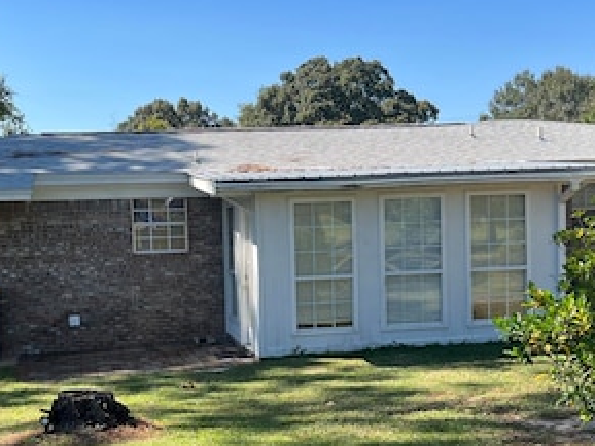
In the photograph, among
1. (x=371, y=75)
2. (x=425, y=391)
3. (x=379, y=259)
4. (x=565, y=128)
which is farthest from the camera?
(x=371, y=75)

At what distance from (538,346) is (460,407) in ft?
6.70

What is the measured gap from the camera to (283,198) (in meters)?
12.2

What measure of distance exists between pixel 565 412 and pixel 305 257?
16.6ft

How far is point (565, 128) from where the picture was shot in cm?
1946

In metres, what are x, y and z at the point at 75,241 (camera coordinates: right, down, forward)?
(-3.47, 0.29, 13.67)

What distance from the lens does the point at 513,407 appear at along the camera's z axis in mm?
8363

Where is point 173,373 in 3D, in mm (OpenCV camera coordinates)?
(-1592, 1935, 11202)

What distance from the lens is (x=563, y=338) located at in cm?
645

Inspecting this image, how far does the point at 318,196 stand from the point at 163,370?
3.22 meters

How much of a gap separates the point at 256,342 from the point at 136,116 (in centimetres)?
5286

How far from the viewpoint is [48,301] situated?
13544 mm

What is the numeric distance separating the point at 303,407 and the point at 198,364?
3.43 meters

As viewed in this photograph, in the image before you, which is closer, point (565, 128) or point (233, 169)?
point (233, 169)

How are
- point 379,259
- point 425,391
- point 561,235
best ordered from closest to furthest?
point 561,235, point 425,391, point 379,259

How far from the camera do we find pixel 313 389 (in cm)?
972

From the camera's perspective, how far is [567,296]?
21.4 feet

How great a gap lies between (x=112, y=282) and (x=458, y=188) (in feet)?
17.9

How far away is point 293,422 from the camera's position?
26.4 ft

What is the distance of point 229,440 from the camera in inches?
290

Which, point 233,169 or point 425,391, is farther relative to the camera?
point 233,169

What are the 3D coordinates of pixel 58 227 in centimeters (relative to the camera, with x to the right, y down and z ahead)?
(-372, 7, 1364)

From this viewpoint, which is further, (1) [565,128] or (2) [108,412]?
(1) [565,128]
